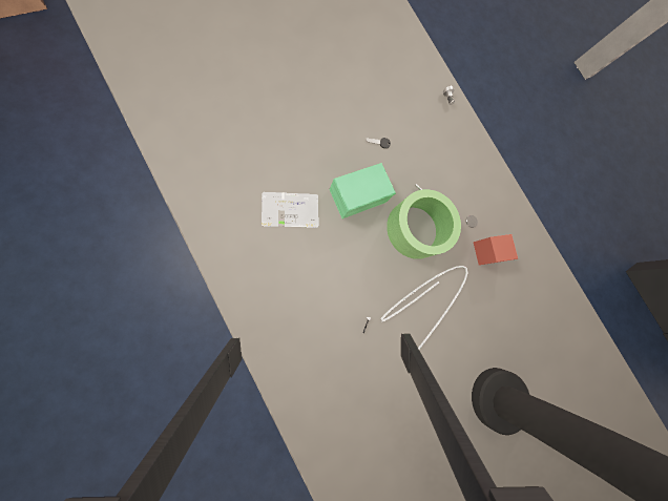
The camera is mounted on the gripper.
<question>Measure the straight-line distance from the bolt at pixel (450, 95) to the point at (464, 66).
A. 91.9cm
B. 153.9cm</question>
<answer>B.</answer>
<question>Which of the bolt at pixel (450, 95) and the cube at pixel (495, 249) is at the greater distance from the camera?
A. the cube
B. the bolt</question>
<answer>B.</answer>
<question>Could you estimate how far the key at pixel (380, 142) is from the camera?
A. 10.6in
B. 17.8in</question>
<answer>B.</answer>
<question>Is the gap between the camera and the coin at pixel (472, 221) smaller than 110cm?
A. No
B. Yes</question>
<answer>B.</answer>
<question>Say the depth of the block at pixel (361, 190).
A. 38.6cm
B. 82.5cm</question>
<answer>A.</answer>
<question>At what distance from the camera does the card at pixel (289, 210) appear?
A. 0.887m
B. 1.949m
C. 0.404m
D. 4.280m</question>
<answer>C.</answer>
